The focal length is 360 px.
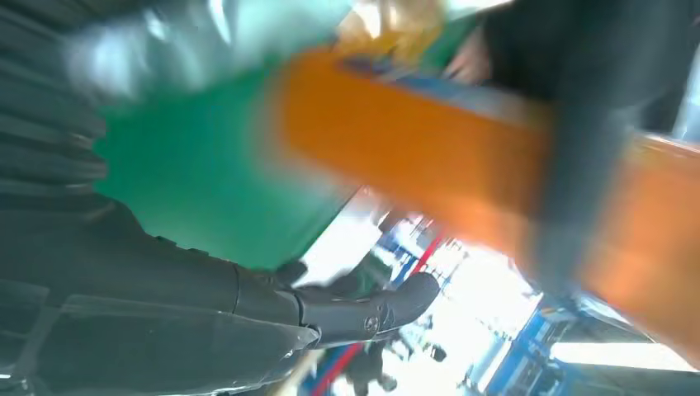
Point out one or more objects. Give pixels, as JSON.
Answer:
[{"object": "bottle", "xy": [430, 156]}]

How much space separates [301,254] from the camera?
0.85 m
